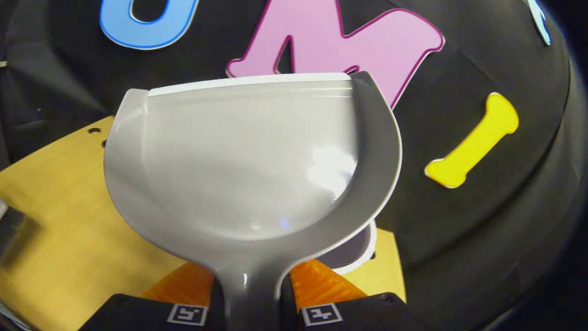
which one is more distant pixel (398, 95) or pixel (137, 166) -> pixel (398, 95)
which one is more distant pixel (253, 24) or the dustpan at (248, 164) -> pixel (253, 24)
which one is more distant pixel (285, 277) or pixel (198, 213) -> pixel (198, 213)
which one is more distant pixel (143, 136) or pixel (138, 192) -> pixel (143, 136)
